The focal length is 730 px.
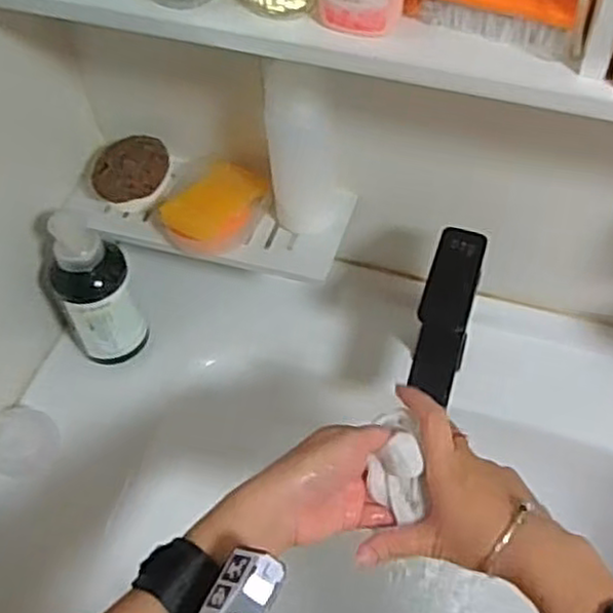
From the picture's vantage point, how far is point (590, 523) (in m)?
0.71

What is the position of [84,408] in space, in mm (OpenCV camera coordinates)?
(-225, 103, 766)

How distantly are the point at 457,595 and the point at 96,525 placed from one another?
0.37 meters

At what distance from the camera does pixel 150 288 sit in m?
0.79

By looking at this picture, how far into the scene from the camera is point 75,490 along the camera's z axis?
28.14 inches

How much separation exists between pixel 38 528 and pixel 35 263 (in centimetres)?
24.8

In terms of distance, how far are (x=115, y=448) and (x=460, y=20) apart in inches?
20.03

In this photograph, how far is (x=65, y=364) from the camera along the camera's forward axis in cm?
77.3

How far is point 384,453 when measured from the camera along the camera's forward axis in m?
0.51

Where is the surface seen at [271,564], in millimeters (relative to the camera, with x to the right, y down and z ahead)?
(-17, 138, 399)

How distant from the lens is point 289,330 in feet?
2.61

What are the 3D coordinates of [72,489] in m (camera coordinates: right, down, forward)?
(-0.220, 0.172, 0.715)

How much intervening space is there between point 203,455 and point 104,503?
10.3 cm

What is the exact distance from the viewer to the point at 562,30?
1.431 ft

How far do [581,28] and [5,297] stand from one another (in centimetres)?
54.2

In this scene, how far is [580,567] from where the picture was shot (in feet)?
1.43

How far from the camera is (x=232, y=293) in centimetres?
80.0
